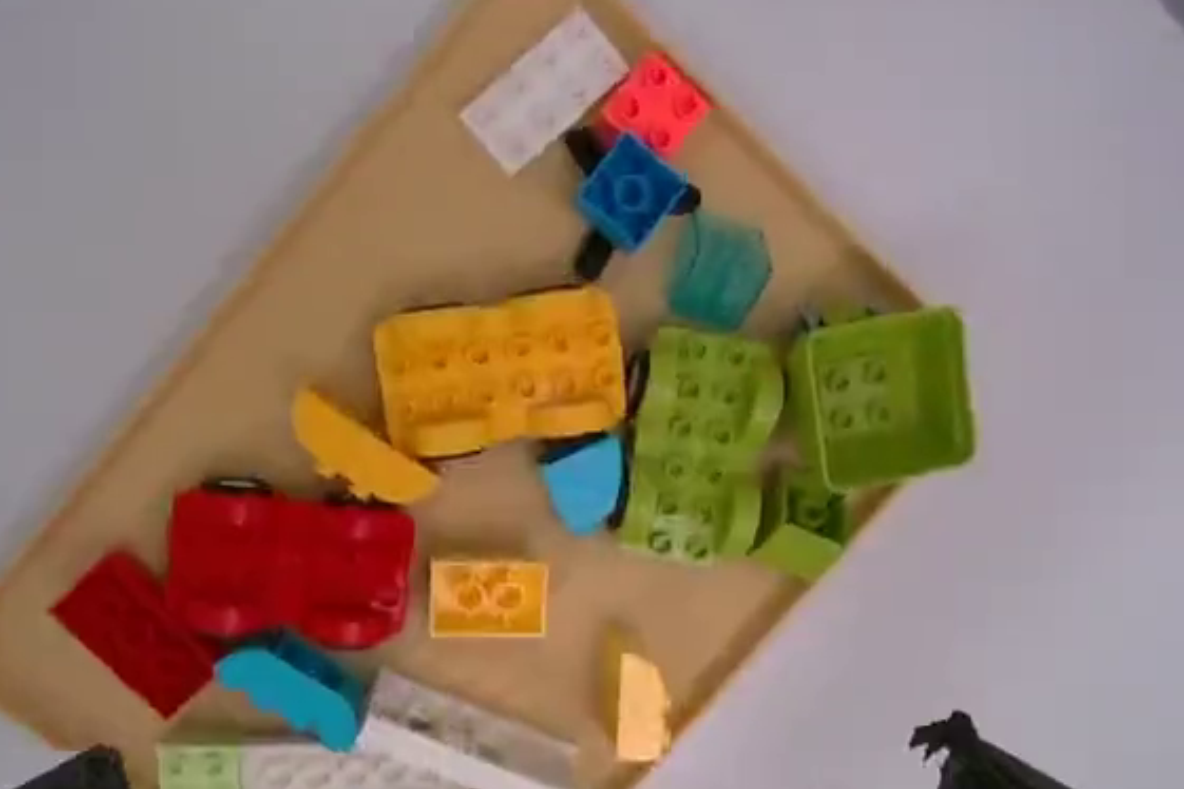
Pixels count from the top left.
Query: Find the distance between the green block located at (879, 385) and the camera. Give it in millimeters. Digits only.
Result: 336
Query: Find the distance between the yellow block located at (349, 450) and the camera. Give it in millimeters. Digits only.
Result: 314
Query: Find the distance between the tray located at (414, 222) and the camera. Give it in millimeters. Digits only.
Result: 333
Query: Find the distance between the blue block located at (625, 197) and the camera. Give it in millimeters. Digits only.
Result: 319
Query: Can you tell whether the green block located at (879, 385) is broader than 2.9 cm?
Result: yes
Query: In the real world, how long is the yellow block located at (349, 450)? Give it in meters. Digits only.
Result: 0.057
